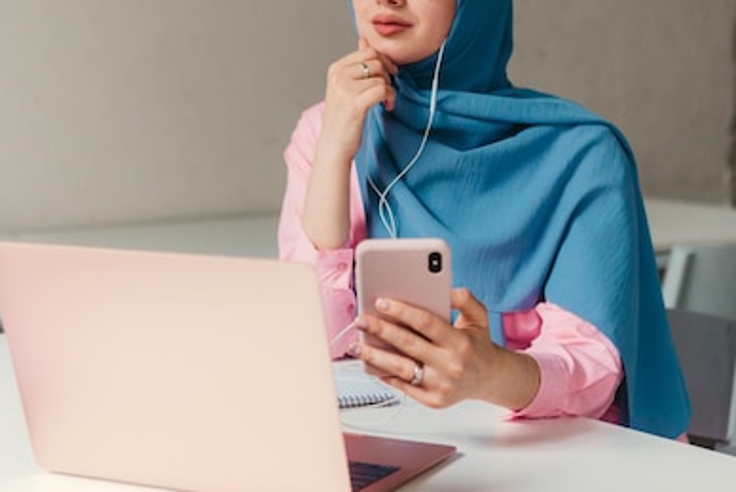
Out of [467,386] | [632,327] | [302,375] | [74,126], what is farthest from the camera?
[74,126]

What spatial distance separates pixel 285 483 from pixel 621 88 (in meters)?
2.74

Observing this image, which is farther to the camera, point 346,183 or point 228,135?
point 228,135

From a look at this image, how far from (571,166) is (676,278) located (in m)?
1.05

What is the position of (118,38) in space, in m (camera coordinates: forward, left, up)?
(2.68, 0.53, 0.44)

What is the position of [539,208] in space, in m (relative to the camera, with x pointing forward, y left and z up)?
(1.45, -0.20, 0.04)

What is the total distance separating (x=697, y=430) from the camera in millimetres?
1997

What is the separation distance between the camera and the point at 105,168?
271 cm

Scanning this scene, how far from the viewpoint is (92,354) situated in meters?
1.02

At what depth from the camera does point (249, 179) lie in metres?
2.93

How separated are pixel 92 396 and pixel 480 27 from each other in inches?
27.7

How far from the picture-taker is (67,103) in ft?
8.66

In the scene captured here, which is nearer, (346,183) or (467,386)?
(467,386)

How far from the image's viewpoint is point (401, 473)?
1.06 metres

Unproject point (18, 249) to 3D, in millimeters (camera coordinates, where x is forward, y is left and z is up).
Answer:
(1003, 274, -3)

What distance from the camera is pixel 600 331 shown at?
1.38 m

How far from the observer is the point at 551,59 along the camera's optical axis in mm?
3392

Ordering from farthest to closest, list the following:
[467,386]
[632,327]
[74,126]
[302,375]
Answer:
[74,126]
[632,327]
[467,386]
[302,375]

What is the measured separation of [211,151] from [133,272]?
190 centimetres

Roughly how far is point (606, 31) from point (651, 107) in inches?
11.1

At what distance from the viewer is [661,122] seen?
12.0 feet

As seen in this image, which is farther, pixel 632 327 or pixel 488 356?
pixel 632 327

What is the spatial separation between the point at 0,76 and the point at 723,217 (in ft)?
5.39
